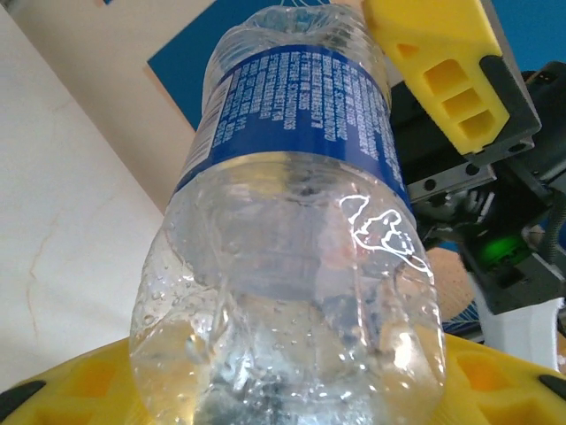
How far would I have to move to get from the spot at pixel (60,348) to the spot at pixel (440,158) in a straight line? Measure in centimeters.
about 43.4 centimeters
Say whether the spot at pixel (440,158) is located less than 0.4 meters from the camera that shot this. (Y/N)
Y
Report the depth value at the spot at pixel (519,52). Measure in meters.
about 0.534 meters
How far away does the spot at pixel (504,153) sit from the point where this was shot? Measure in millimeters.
about 128 millimeters
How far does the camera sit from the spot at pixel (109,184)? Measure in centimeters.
about 57.8 centimeters
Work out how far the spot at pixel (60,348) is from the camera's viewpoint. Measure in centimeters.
about 38.9 centimeters
